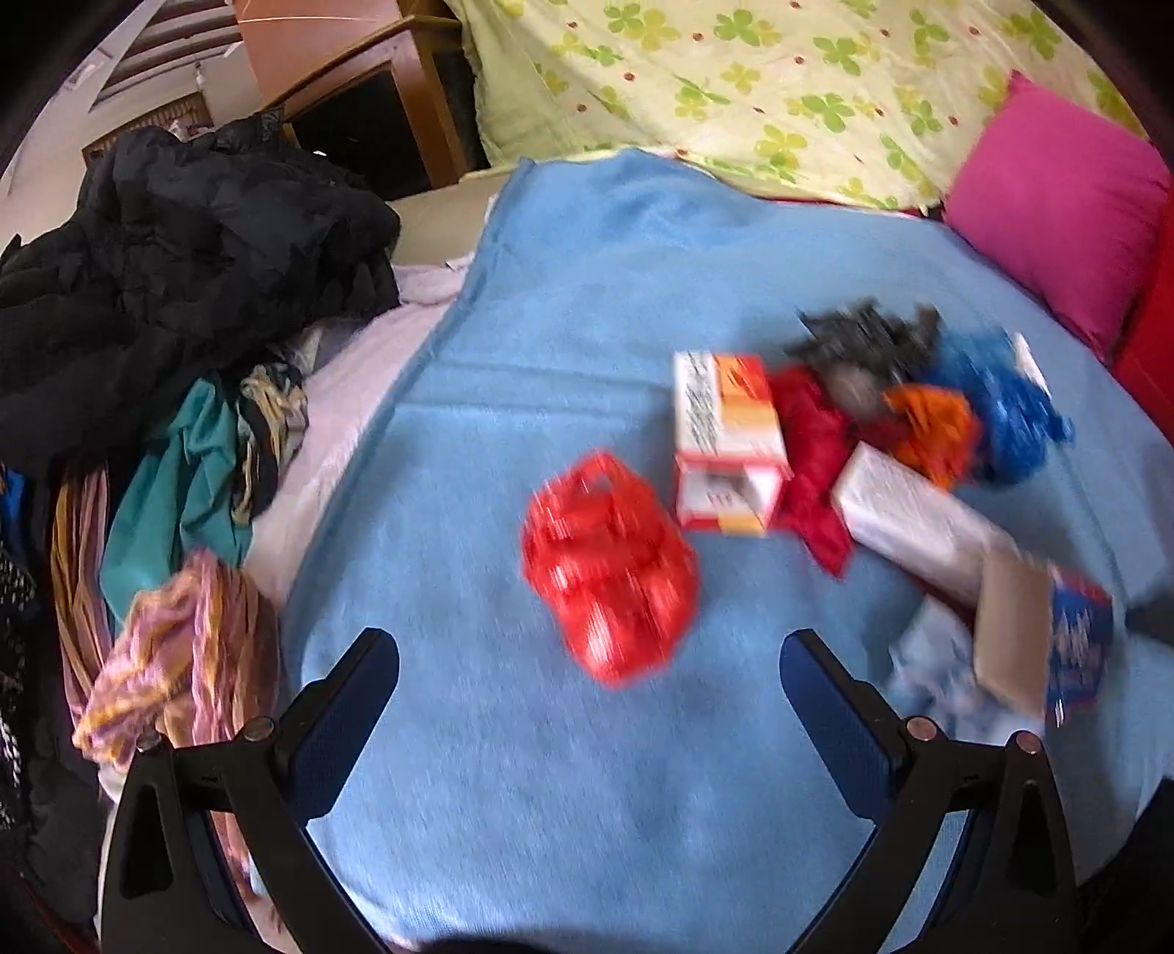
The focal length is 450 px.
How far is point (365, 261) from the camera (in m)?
0.462
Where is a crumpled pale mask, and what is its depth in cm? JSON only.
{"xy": [932, 660], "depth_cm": 13.6}
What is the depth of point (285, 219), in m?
0.278
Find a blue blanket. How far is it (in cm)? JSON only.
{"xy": [557, 791], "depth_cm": 16.1}
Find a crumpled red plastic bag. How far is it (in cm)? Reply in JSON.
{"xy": [610, 564], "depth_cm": 16.1}
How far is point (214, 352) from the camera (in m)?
0.305
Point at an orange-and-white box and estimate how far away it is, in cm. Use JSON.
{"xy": [721, 433], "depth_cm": 18.9}
